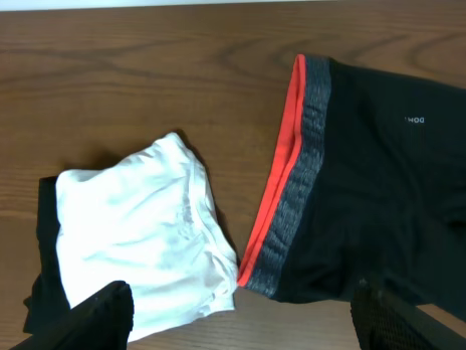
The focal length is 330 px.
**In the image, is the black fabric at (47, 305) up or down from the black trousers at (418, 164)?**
Down.

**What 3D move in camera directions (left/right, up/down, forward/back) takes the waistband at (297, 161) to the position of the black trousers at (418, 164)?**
17.0cm to the right, 0.4cm down, 0.2cm forward.

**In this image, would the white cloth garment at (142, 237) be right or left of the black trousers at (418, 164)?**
Left.

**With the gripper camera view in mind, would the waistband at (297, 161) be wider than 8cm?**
No.

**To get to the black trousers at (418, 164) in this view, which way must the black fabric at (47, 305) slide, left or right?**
Right.

